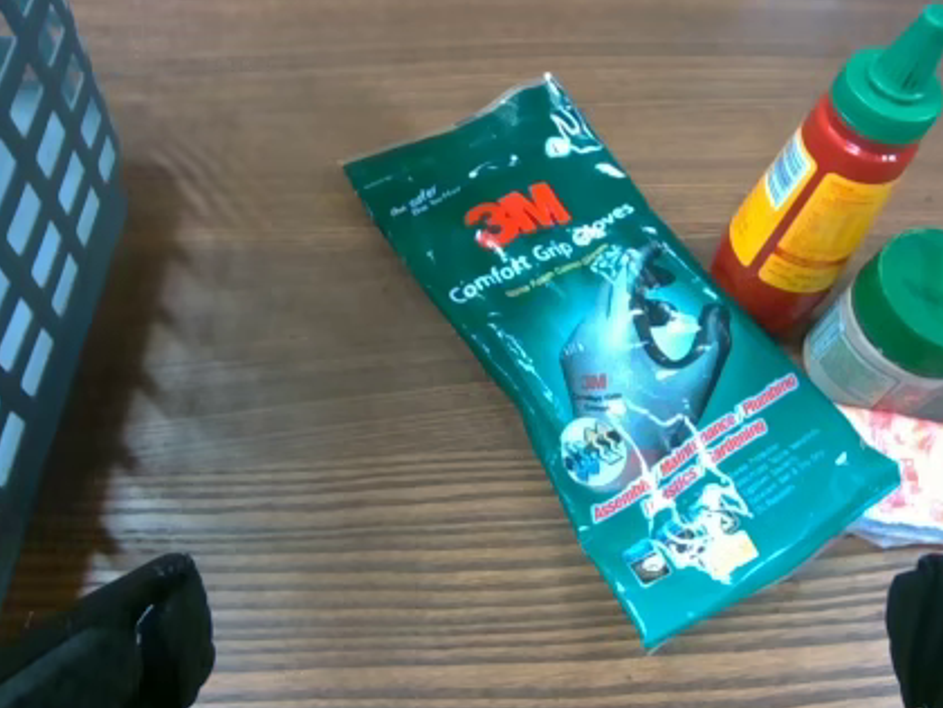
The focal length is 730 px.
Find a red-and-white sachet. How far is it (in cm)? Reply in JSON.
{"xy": [919, 479], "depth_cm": 33.3}
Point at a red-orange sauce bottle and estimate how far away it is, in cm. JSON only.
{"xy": [827, 176], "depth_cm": 30.0}
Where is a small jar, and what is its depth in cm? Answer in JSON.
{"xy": [926, 313], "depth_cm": 30.9}
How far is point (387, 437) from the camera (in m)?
0.341
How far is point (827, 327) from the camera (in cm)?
34.3
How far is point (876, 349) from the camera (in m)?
0.317
